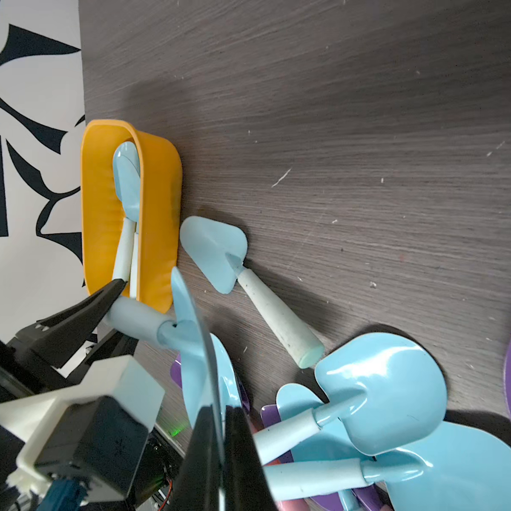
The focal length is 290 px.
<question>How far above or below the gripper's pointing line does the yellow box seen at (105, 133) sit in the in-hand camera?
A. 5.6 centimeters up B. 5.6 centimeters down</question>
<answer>A</answer>
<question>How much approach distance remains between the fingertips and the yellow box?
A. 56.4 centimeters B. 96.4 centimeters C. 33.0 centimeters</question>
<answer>C</answer>
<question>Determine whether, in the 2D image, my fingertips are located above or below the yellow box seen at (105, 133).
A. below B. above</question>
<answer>A</answer>
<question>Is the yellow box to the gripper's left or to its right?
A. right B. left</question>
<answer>B</answer>
